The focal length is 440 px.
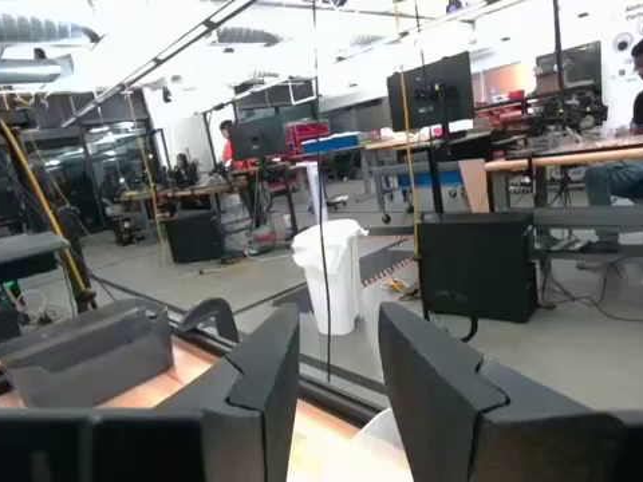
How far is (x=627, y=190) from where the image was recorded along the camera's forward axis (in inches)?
93.07

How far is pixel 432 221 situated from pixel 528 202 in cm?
87.5

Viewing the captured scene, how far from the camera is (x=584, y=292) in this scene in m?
2.465

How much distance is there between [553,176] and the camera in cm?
289.0

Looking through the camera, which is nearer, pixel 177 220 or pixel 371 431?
pixel 371 431

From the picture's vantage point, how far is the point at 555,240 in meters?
2.569

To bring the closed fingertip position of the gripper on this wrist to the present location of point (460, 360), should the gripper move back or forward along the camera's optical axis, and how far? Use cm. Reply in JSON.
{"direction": "back", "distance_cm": 3.5}

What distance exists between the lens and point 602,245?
8.052 ft

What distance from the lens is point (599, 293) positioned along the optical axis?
2475 millimetres

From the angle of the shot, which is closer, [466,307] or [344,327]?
[466,307]

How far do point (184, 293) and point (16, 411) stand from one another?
408.6 cm

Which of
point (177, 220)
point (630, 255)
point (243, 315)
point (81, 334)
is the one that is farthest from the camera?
point (177, 220)

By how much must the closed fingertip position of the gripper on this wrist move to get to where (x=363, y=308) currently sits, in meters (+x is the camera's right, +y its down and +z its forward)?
(0.267, 0.425, 2.751)

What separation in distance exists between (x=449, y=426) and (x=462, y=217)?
2430 millimetres

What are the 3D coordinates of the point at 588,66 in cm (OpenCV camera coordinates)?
(278.9, -182.8, 461.9)

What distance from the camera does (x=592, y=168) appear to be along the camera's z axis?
241.6cm

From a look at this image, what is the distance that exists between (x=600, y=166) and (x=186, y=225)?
12.602 ft

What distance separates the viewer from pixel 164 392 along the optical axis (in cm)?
52.6

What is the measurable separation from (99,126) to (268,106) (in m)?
2.044

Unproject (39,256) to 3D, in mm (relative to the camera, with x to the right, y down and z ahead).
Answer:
(-674, 37, 1001)

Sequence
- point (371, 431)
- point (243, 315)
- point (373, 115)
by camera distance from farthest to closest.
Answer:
point (373, 115) > point (243, 315) > point (371, 431)

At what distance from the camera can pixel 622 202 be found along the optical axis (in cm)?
239.1

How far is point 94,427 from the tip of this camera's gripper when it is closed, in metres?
0.080

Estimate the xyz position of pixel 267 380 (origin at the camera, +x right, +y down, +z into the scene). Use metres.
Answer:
(-0.008, 0.021, 0.065)

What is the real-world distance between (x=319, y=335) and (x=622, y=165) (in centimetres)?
188.9

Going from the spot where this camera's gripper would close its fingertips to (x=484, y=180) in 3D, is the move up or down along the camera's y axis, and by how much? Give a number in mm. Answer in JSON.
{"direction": "up", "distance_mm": 451}

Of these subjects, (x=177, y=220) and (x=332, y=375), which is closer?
(x=332, y=375)
